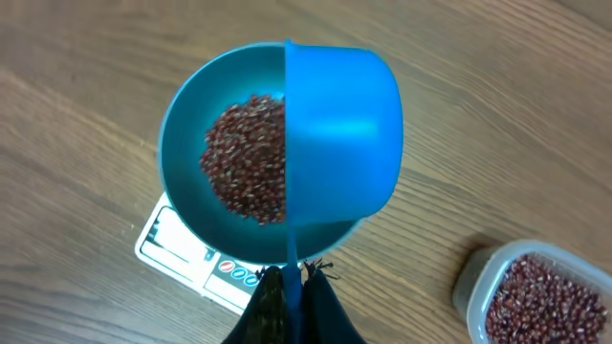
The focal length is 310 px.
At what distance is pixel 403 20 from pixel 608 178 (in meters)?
0.299

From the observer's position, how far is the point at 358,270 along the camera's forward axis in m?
0.334

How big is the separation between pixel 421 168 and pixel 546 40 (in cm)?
21.4

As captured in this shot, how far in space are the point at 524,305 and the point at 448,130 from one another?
19.2 cm

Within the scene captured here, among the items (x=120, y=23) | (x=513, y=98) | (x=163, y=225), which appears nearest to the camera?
(x=163, y=225)

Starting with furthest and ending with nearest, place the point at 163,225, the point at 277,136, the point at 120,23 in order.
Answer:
1. the point at 120,23
2. the point at 163,225
3. the point at 277,136

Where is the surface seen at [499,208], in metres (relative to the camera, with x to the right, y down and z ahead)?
(0.221, 0.043, 0.346)

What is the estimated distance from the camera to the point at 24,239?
1.033ft

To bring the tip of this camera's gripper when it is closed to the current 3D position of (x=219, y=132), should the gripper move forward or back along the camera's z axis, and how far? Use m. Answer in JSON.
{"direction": "forward", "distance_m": 0.185}

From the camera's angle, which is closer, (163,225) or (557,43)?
(163,225)

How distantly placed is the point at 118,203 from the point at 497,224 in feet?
1.355

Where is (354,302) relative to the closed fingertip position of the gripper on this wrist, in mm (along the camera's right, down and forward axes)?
(55, 107, 238)

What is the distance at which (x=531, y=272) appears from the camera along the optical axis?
306mm

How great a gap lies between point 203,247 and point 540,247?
312mm

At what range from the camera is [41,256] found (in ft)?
1.034

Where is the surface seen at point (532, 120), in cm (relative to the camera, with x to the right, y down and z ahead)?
(26.2, -5.7, 35.2)

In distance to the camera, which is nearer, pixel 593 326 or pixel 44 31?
pixel 593 326

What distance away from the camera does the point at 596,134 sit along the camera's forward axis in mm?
356

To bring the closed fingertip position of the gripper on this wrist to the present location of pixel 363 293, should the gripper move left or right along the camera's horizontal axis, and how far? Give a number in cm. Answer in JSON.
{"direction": "right", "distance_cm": 6.6}

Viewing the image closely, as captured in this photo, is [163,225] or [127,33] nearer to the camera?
[163,225]

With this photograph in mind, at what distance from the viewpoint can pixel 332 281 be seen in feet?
1.089

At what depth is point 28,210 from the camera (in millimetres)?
316

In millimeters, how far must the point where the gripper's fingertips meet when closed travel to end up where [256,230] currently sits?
190

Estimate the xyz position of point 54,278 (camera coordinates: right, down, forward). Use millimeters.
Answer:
(-256, 111, 315)

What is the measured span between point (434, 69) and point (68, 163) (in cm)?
40.8

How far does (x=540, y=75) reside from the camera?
35.5 centimetres

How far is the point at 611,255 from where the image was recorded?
351 mm
